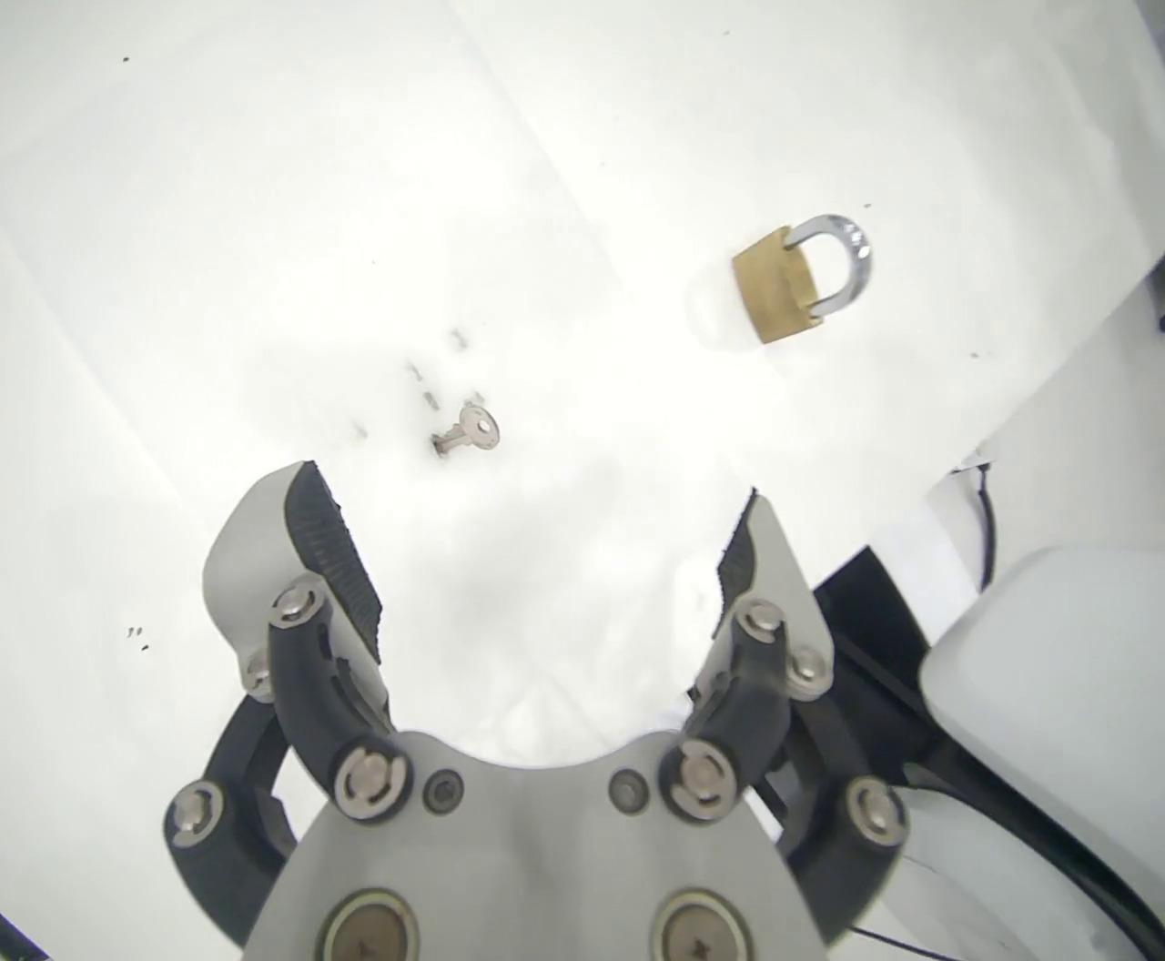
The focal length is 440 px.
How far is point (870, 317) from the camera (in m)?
0.228
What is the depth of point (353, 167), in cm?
17.3
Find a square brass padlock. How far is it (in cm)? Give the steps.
Pixel: (776, 287)
Edges: (741, 299), (870, 249)
Size in the image = sqrt((870 - 741)**2 + (299 - 249)**2) = 138 px
True size ~ 5.8 cm
Distance = focal length * true size / size in the image = 440 * 5.8 / 138 = 18.5 cm
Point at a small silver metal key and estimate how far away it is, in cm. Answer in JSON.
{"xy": [470, 430], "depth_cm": 19.0}
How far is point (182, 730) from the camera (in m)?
0.180
